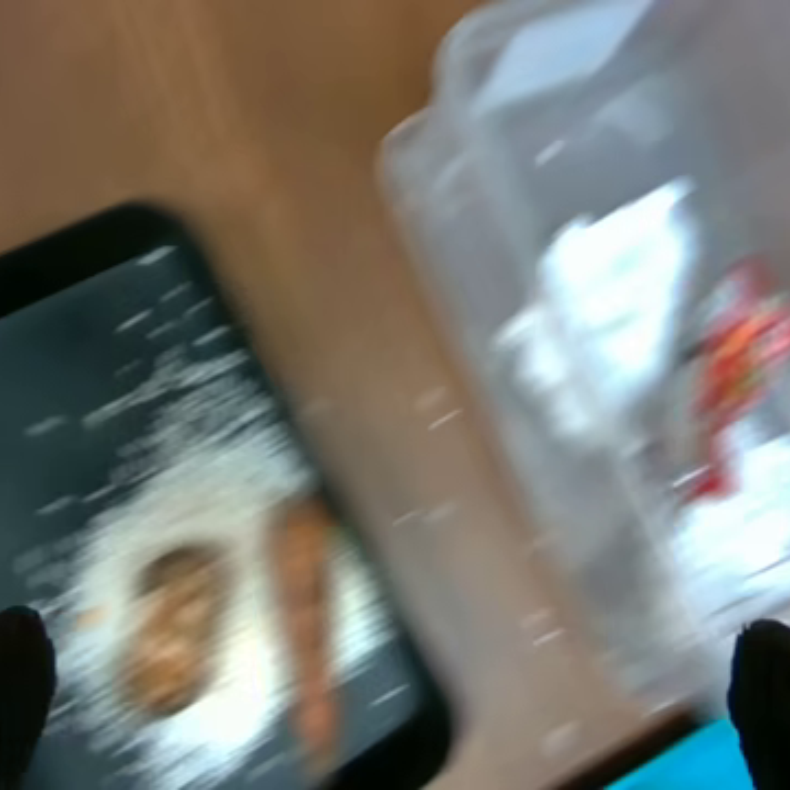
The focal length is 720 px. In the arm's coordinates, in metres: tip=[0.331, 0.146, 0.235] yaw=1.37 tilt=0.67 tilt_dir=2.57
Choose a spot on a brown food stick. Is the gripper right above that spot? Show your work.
Brown food stick: at (308, 525)
Spot straight below the gripper: (246, 551)
Offset right in the image ~ 0.027 m
Offset up in the image ~ 0.012 m
Image right, in the arm's axes = (cos(yaw), sin(yaw)) = (cos(1.37), sin(1.37)) = (0.199, 0.980)
Image up, in the arm's axes = (-sin(yaw), cos(yaw)) = (-0.980, 0.199)
Move = offset right * image right + offset up * image up = 0.027 * (0.199, 0.980) + 0.012 * (-0.980, 0.199) = (-0.006, 0.029) m
Target = tip + move = (0.331, 0.146) + (-0.006, 0.029) = (0.325, 0.175) m
Distance to move = sqrt((-0.006)**2 + 0.029**2) = 0.030 m
Lined up (within 0.02 m)? 0.030 >= 0.02, so no
